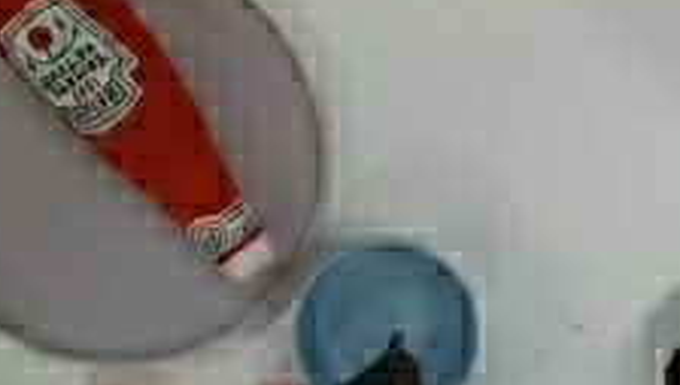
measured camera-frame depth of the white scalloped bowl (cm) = white scalloped bowl not visible
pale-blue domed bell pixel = not in view
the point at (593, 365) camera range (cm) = 55.4
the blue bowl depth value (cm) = 55.0
